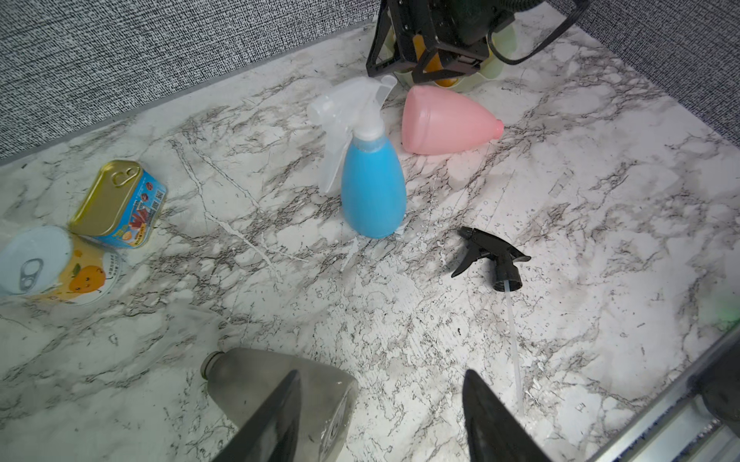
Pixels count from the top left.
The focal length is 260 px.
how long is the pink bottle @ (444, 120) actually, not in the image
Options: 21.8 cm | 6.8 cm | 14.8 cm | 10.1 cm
14.8 cm
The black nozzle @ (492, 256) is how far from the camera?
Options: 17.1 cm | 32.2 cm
32.2 cm
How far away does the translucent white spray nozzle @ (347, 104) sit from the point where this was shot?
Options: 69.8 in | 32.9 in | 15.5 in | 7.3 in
7.3 in
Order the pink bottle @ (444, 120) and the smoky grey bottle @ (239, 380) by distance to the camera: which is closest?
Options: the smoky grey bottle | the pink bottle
the smoky grey bottle
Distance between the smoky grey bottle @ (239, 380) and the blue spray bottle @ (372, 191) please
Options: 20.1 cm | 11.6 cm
20.1 cm
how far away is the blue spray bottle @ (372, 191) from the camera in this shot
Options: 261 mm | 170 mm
261 mm
